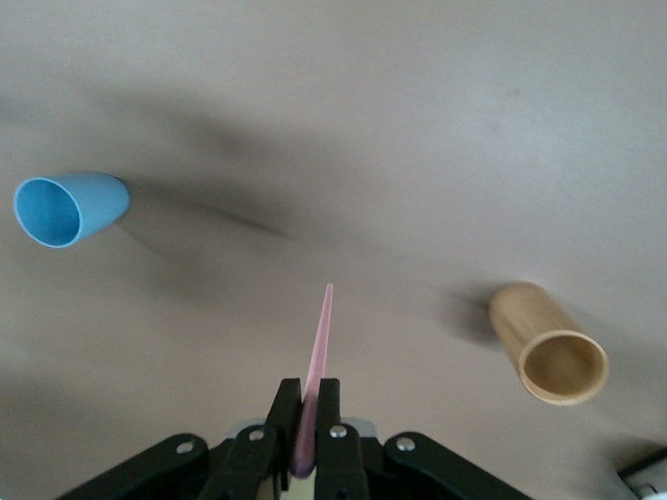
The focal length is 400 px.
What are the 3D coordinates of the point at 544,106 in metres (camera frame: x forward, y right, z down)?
(0.429, 0.223, -0.156)

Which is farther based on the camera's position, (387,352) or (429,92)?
(387,352)

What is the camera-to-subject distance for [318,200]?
49.3 cm

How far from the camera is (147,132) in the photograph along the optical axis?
0.50 m

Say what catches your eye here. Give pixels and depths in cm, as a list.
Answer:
- chopstick (315,365): 18.0 cm

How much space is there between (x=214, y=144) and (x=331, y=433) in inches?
17.37

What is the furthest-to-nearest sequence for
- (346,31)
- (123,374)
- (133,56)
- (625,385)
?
(123,374)
(625,385)
(133,56)
(346,31)

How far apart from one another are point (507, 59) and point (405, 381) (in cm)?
41.2

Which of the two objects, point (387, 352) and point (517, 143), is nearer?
point (517, 143)

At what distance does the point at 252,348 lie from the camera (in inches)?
22.47

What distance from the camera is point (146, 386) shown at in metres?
0.62

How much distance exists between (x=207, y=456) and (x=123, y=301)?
537 mm

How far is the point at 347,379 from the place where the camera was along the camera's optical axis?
0.56m

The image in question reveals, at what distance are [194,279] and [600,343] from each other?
533 mm

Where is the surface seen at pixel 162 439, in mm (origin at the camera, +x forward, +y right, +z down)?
(646, -281, 303)

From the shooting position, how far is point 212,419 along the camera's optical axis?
2.034ft

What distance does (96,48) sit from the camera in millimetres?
473

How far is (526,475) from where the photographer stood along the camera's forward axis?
57.5 cm
